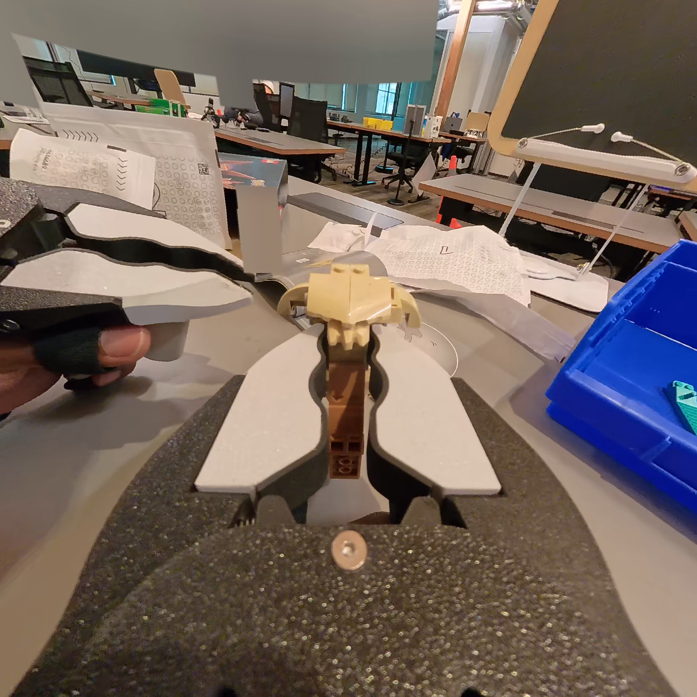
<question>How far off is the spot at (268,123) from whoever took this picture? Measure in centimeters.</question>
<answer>Relative to the camera, the spot at (268,123) sits at a depth of 366.1 cm.</answer>
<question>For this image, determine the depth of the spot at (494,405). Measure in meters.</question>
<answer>The spot at (494,405) sits 0.243 m from the camera.</answer>
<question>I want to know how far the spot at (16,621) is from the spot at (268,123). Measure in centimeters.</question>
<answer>A string stretched from the spot at (16,621) to the spot at (268,123) would measure 467.2 cm.</answer>
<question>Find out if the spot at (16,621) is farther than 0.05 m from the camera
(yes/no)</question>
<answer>yes</answer>
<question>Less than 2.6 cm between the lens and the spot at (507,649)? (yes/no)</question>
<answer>no</answer>
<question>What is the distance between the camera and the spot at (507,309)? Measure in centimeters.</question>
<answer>The spot at (507,309) has a depth from the camera of 32.2 cm.</answer>
